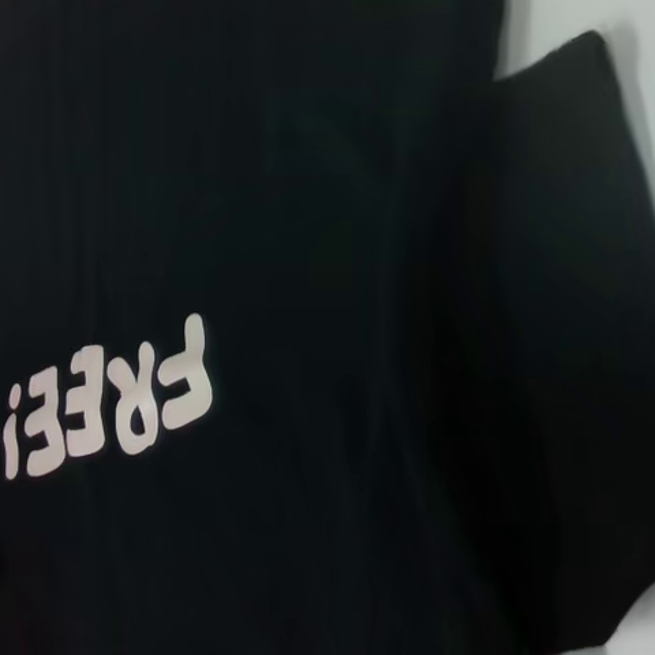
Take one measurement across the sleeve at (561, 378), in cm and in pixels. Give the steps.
Real size ≈ 16.3 cm
Edges: (491, 95), (621, 618)
Size in the image = √((621 - 491)² + (618 - 95)²) = 539 px
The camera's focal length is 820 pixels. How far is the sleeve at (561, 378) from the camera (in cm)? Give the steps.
Depth = focal length · real size / size in the image = 820 · 16.3 / 539 = 24.8 cm
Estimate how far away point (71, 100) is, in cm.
45.4
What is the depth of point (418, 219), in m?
0.26
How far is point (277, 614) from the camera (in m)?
0.31
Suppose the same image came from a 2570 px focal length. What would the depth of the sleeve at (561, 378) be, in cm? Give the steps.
Depth = focal length · real size / size in the image = 2570 · 16.3 / 539 = 77.7 cm
